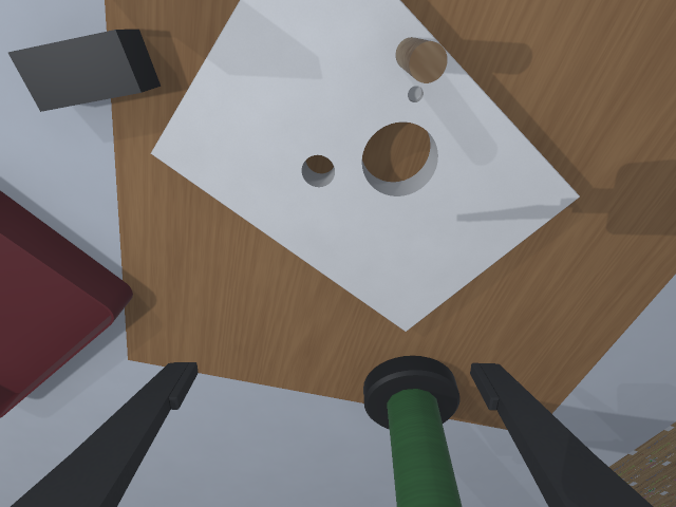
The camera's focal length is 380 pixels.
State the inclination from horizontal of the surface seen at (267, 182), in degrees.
0

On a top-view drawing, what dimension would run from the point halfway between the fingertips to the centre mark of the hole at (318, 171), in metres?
0.018

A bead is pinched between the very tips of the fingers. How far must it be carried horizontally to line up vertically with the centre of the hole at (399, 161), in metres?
0.039

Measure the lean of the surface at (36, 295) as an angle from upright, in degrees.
90

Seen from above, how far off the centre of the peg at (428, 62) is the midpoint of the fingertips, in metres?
0.083

